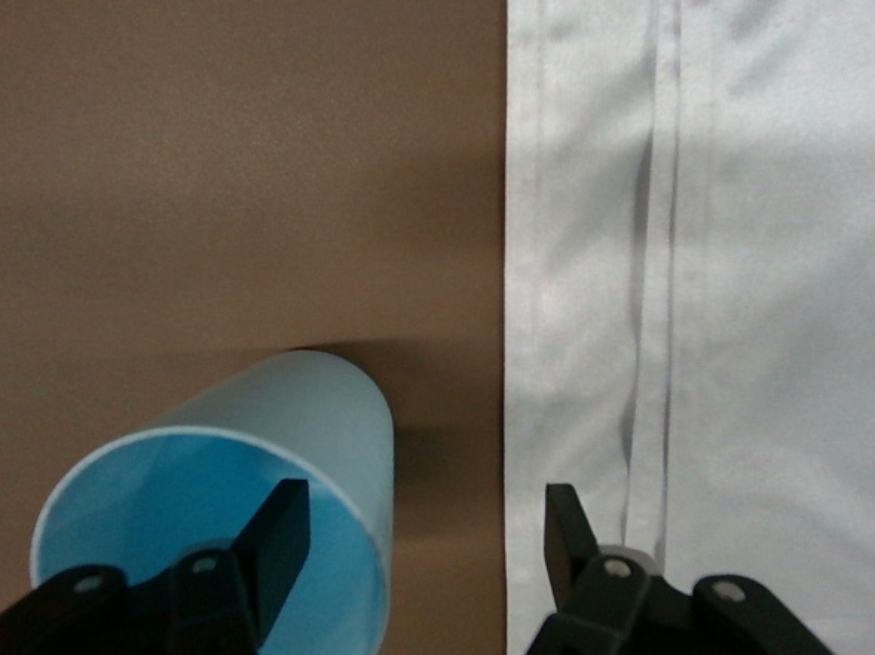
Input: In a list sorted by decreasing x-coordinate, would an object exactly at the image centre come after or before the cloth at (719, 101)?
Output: after
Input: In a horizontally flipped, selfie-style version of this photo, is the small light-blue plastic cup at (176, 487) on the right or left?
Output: right
